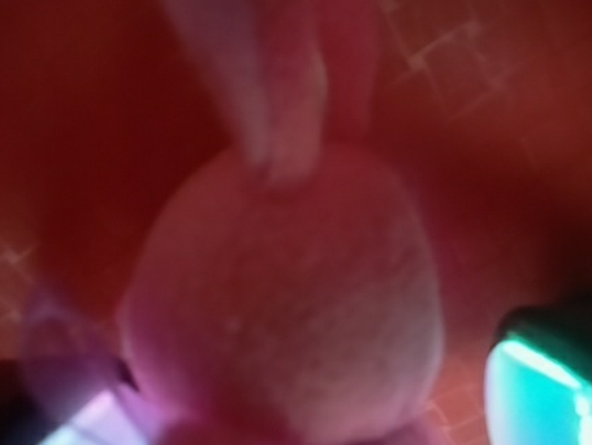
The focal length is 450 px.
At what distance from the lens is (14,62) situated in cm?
6.5

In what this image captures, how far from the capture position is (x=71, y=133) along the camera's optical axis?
7.0cm

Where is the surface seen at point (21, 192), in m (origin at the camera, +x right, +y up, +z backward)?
(-0.046, 0.005, -0.074)

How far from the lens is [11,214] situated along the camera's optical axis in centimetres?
7.6

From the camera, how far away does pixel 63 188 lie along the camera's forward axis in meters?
0.074

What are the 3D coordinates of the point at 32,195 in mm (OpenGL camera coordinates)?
(-44, 5, -75)

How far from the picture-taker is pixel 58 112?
0.226 ft

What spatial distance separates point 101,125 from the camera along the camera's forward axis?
70mm

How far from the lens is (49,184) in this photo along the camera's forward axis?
74mm

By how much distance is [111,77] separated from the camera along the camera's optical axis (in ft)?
0.219

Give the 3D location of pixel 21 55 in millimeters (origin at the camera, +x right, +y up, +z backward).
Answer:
(-40, 24, -65)

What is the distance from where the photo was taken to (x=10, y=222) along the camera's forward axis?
0.077 metres
